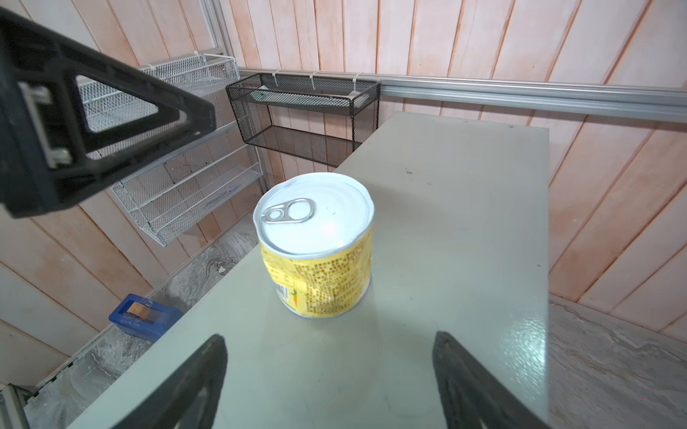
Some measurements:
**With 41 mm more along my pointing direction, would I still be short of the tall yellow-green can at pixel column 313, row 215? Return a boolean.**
True

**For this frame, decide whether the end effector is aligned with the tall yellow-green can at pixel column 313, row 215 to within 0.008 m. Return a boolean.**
False

